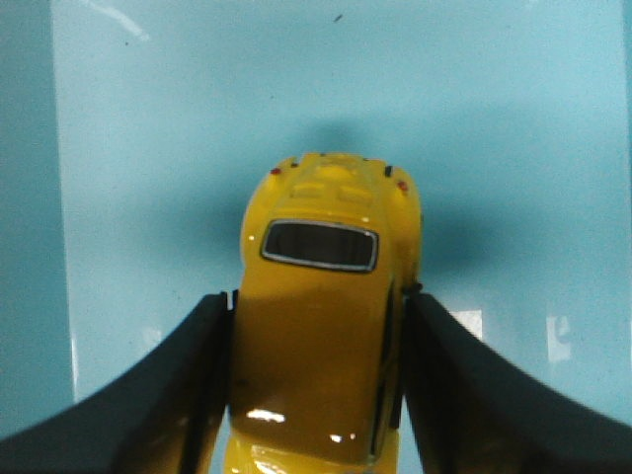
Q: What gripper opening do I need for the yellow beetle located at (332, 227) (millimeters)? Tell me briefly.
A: I'd estimate 38 mm.
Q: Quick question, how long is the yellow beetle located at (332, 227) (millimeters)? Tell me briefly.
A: Around 69 mm, longest side.
